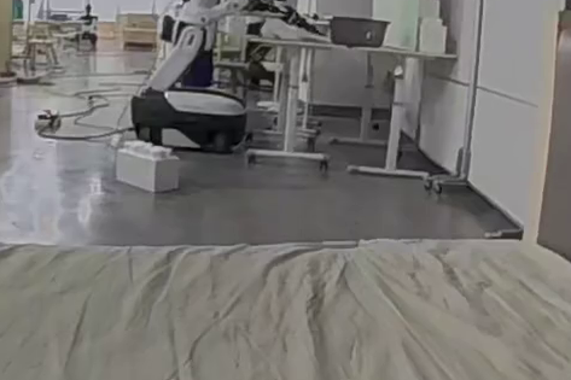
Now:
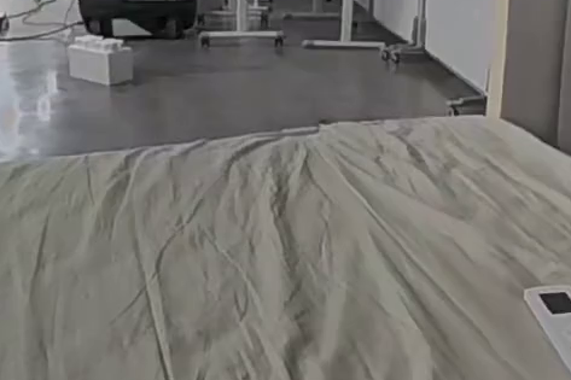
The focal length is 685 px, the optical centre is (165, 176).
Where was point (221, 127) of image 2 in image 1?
[261, 237]
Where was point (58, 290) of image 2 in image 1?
[92, 365]
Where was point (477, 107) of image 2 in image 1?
[514, 236]
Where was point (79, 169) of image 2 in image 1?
[122, 258]
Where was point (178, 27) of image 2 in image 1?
[226, 142]
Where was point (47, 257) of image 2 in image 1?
[84, 335]
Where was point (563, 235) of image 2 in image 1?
out of view
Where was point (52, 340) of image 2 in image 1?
out of view
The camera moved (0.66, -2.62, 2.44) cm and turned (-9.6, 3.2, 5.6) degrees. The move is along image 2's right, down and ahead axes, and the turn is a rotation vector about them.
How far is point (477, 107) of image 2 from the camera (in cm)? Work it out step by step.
Match in image 1: (514, 236)
Lens distortion: too large to triangulate
Estimated depth ~ 258.5 cm
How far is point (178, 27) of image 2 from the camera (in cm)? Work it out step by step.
Match in image 1: (226, 142)
Lens distortion: small
Without the rotation = (226, 142) rotated by (9.6, -3.2, -5.6) degrees = (179, 21)
Disparity in y = 21 - 27 = -6 px, too small to triangulate
Estimated depth ~ 401.1 cm
